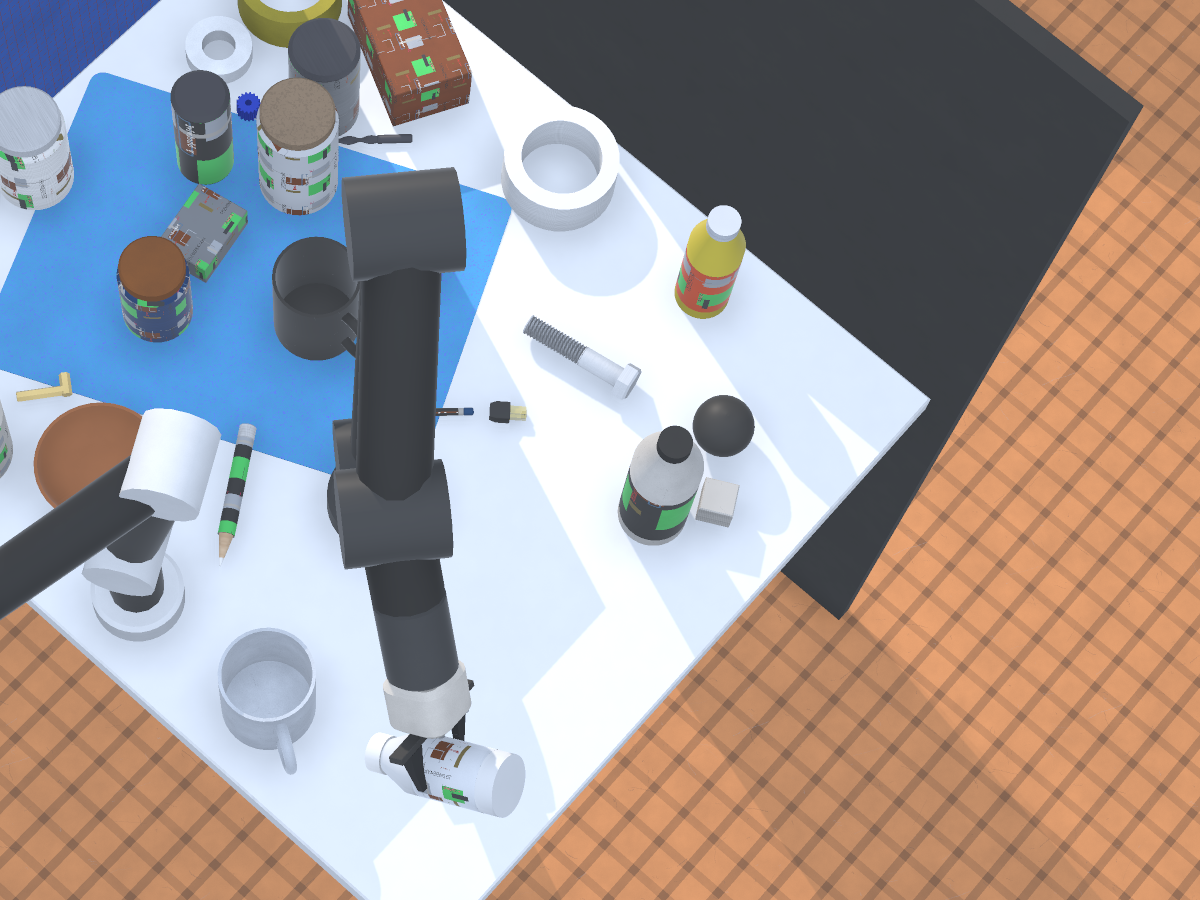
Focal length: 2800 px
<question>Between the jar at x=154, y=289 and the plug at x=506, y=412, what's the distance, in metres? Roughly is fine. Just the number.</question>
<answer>0.3</answer>
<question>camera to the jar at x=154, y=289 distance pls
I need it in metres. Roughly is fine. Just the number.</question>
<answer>2.5</answer>
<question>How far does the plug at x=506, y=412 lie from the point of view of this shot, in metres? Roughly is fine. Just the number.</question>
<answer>2.6</answer>
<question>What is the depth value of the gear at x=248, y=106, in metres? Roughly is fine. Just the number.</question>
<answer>2.6</answer>
